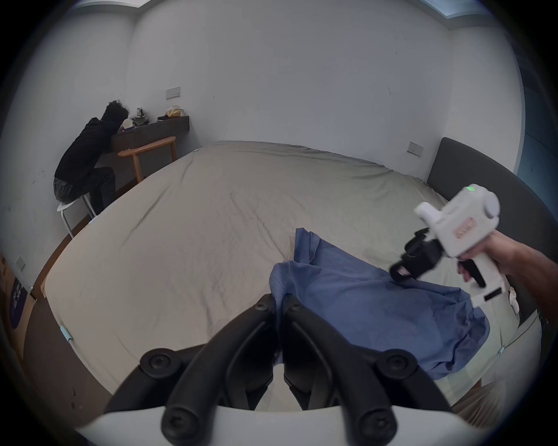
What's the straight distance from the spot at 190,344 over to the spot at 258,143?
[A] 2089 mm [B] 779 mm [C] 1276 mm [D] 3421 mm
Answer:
C
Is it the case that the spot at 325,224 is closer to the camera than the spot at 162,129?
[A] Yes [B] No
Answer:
A
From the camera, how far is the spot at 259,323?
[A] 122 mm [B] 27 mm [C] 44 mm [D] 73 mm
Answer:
D
